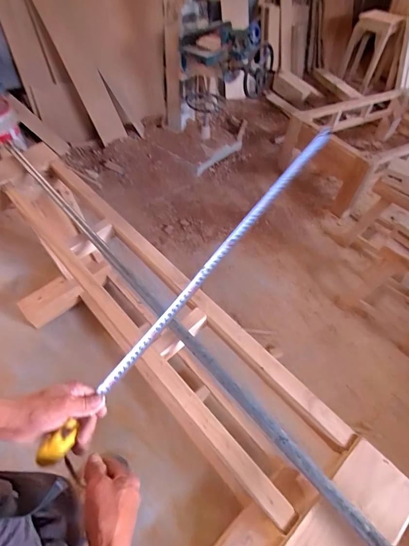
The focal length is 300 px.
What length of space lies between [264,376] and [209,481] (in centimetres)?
71.5

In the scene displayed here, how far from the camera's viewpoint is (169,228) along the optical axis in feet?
7.134

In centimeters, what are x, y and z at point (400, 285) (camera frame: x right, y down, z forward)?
(114.5, 7.5, 177.7)

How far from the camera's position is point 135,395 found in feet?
4.083

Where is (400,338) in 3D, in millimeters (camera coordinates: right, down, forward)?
(1049, 349, 1619)

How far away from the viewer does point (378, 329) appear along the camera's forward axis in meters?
1.674

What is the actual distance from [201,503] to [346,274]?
4.941 feet

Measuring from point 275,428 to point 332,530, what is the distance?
15.8 centimetres

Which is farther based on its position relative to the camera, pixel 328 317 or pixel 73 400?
pixel 328 317

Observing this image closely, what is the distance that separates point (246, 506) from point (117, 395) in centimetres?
60.9

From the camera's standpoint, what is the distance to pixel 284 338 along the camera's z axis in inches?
64.57

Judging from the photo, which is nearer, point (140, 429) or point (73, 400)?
point (73, 400)

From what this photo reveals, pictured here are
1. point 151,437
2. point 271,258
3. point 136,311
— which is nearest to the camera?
point 151,437

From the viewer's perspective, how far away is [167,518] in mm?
1046

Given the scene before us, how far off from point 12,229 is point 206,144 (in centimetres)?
168.0

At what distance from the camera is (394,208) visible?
2338mm

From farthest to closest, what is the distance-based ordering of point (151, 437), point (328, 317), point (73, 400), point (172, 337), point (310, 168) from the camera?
point (310, 168) > point (328, 317) > point (151, 437) > point (172, 337) > point (73, 400)

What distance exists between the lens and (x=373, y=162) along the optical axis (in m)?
2.142

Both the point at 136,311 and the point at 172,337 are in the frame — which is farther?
the point at 136,311

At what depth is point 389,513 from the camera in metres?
0.478

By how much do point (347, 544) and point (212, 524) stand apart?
0.738 m

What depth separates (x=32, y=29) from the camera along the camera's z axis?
2.121 m

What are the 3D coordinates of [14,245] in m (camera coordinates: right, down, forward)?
(-1.166, -0.166, 1.864)
